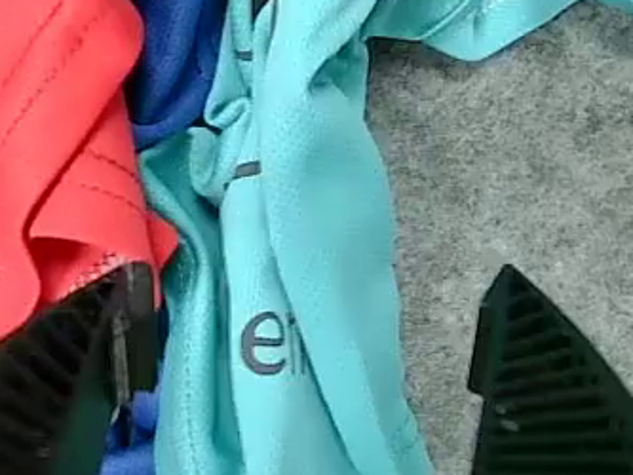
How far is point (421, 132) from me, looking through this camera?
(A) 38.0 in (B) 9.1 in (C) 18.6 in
(B) 9.1 in
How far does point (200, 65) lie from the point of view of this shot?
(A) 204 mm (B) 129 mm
(A) 204 mm
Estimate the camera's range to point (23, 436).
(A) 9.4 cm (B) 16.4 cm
(A) 9.4 cm
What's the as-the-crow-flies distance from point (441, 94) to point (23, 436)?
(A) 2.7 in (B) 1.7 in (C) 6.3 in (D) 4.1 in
(C) 6.3 in
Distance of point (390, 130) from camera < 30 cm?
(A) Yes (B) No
(A) Yes
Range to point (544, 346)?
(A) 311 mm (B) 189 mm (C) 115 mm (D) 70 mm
(C) 115 mm
